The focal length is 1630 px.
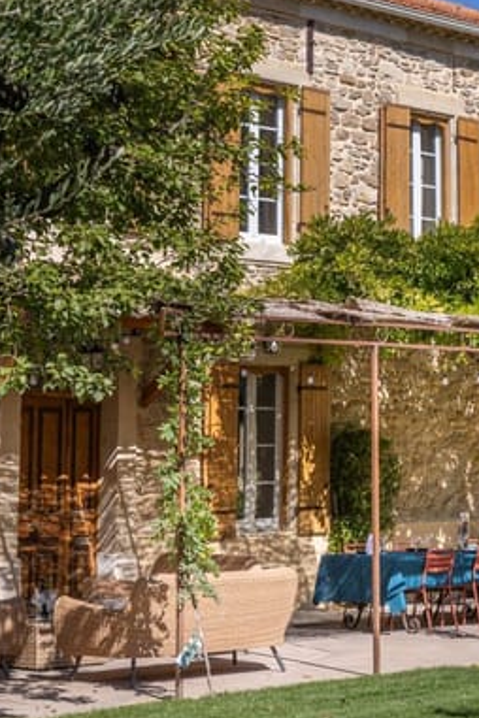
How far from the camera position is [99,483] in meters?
15.0

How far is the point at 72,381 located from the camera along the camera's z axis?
8925 mm

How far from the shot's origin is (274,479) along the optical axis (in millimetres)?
16373

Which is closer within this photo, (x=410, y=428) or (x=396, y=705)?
(x=396, y=705)

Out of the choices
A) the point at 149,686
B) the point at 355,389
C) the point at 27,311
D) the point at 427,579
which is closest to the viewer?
the point at 27,311

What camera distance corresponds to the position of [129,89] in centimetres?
956

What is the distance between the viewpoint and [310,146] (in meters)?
16.3

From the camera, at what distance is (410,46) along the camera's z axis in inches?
691

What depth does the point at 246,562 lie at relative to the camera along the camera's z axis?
13590 mm

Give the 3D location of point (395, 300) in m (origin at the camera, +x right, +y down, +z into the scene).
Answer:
(1.53, -0.57, 15.99)

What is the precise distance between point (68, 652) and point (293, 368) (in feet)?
18.0

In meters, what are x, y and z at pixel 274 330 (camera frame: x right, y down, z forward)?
(0.33, -0.27, 15.56)

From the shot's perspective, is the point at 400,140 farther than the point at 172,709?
Yes

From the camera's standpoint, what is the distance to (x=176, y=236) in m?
10.0

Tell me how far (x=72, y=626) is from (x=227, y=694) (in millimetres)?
1269

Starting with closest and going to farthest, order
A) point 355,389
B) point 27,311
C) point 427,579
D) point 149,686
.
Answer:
point 27,311 < point 149,686 < point 427,579 < point 355,389

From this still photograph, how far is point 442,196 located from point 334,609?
462 cm

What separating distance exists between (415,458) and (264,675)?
19.6ft

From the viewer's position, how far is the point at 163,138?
9847 millimetres

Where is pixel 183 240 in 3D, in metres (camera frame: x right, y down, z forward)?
(-0.34, -0.73, 10.07)

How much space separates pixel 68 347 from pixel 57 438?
593 cm

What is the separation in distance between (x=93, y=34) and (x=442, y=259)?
907 cm
